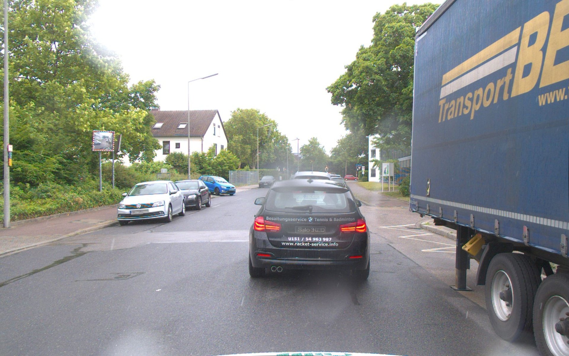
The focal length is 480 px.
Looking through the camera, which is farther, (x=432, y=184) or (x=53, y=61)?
(x=53, y=61)

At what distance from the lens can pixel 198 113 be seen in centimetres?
6808

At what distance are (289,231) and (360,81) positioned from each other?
30.0 meters

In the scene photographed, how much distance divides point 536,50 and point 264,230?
375 cm

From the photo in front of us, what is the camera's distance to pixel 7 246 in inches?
441

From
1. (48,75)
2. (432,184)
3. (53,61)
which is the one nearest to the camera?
(432,184)

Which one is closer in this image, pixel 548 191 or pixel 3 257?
pixel 548 191

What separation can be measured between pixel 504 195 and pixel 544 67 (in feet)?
4.00

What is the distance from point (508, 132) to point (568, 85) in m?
0.99

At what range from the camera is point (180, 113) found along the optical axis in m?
68.6

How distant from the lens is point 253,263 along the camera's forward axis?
6.47 meters

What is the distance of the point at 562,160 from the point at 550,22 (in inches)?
42.6

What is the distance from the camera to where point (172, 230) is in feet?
44.9

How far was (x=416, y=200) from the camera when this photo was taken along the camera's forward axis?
7547 millimetres

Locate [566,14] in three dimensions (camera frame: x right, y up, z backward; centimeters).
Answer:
(211, 116, -364)

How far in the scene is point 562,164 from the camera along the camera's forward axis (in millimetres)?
3623

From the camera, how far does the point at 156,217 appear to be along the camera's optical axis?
16154 millimetres

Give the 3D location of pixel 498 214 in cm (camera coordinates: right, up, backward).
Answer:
(204, -36, -468)

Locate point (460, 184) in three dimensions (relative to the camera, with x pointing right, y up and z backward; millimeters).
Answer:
(2042, -107, -5708)

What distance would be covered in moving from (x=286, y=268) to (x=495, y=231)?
2604mm

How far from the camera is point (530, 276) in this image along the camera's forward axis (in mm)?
4288

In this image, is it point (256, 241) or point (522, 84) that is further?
point (256, 241)

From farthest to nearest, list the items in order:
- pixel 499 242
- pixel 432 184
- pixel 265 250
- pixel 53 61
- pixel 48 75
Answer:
pixel 48 75
pixel 53 61
pixel 432 184
pixel 265 250
pixel 499 242
